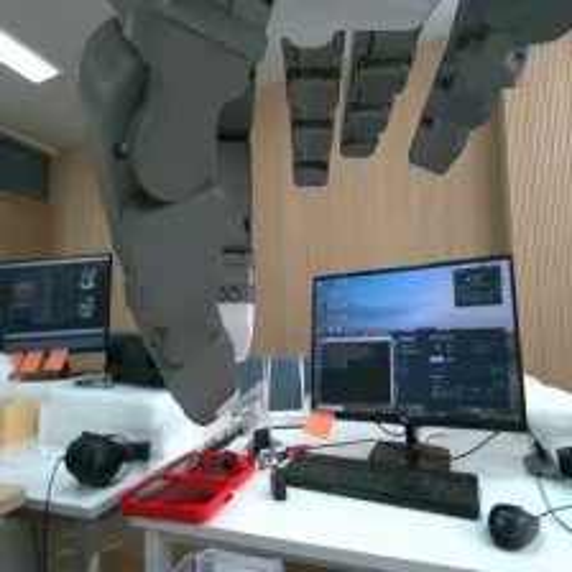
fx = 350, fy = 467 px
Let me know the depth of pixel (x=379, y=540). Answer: Its depth is about 59.8 cm.
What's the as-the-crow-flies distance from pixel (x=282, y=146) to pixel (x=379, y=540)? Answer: Straight line: 278.8 cm.
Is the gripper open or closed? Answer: The gripper is open, with its fingers spread apart.
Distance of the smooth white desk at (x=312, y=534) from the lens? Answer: 62.0 cm.
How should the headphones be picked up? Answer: Gently by the headband, minding the cable.
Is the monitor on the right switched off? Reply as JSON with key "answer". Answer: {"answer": "no"}
